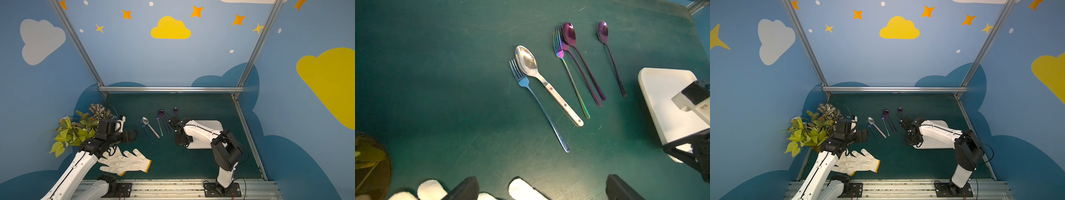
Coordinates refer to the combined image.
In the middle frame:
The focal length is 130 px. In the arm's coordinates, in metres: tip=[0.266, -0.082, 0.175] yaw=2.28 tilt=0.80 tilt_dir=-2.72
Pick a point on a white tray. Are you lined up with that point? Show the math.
White tray: pixel (659, 97)
Spot straight below the gripper: (517, 154)
Gap right in the image ≈ 0.324 m
Gap up in the image ≈ 0.116 m
Image right, in the arm's axes = (cos(yaw), sin(yaw)) = (cos(2.28), sin(2.28)) = (-0.651, 0.759)
Image up, in the arm's axes = (-sin(yaw), cos(yaw)) = (-0.759, -0.651)
Move = gap right × image right + gap up × image up = 0.324 × (-0.651, 0.759) + 0.116 × (-0.759, -0.651) = (-0.299, 0.170) m
New position = tip + move = (0.266, -0.082) + (-0.299, 0.170) = (-0.033, 0.088) m
Length of the move = √((-0.299)² + 0.170²) = 0.344 m
Lined up (within 0.02 m)? 0.344 ≥ 0.02, so no
